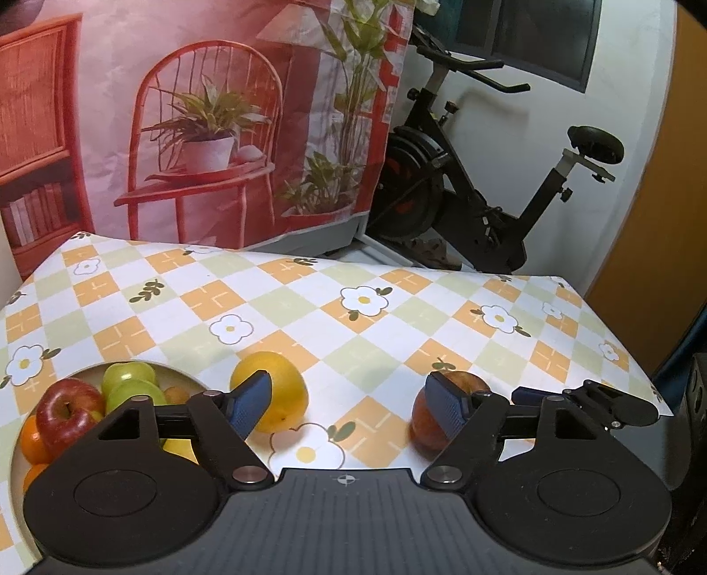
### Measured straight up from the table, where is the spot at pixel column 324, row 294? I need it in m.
0.000

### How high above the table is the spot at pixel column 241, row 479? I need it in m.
0.163

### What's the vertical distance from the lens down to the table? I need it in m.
0.228

